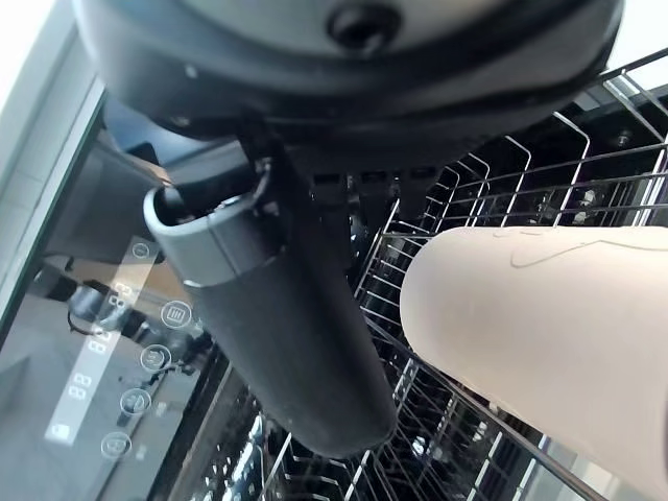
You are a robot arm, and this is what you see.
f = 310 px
Q1. Can you tell me which is farther away, the spot at pixel (517,321) or the spot at pixel (329,385)?
A1. The spot at pixel (517,321) is deeper.

Q2. What's the z-distance of the spot at pixel (634,397) from the camera? Measure in metres. No need to be exact.
A2. Approximately 0.06 m.

Q3. Need depth of the spot at pixel (649,337) from the camera. Measure in metres. No need to be exact.
A3. Looks like 0.06 m.

